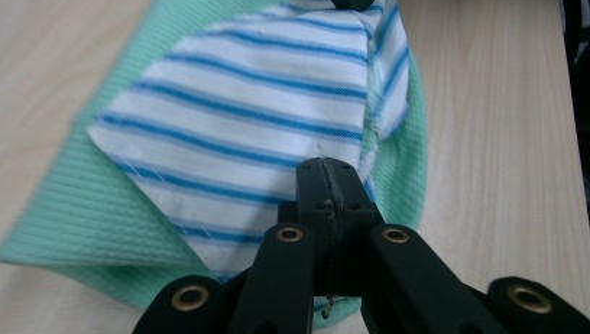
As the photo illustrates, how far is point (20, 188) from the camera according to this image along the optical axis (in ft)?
0.401

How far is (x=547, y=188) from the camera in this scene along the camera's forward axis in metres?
0.156

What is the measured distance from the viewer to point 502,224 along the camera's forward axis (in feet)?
0.474

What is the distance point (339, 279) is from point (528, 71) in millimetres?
191

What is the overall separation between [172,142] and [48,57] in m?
0.098

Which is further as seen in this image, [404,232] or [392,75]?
[392,75]

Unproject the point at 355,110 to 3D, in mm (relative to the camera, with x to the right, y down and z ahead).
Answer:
(23, -22, 120)

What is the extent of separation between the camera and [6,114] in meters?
0.134

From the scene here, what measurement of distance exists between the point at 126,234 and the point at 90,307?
39mm

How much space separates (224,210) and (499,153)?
0.143 m

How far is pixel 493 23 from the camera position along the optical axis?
0.661ft

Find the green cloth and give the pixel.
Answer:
(75, 201)

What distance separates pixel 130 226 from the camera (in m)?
0.095

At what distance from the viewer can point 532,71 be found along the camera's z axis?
18.8 centimetres

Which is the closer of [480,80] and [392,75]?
[392,75]

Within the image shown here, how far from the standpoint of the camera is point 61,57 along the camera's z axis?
0.149 metres

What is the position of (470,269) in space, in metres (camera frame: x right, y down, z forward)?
(0.075, 0.044, 0.134)

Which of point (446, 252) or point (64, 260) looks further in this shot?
point (446, 252)
